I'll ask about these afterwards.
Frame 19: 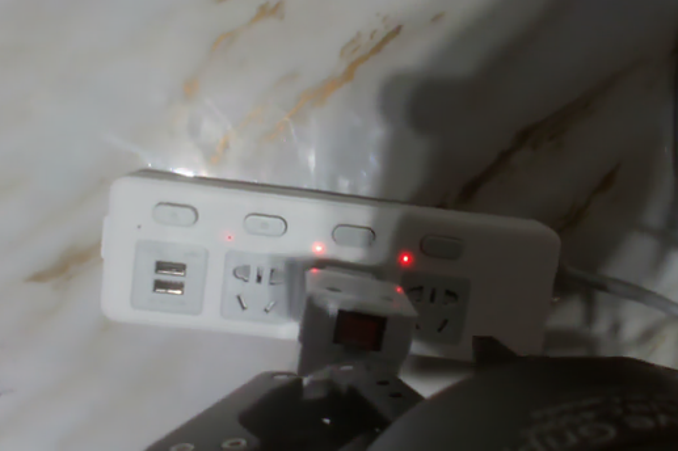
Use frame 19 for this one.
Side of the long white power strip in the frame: left.
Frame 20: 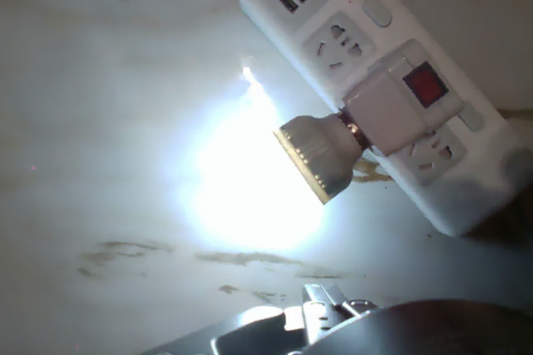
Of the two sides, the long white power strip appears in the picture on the right.
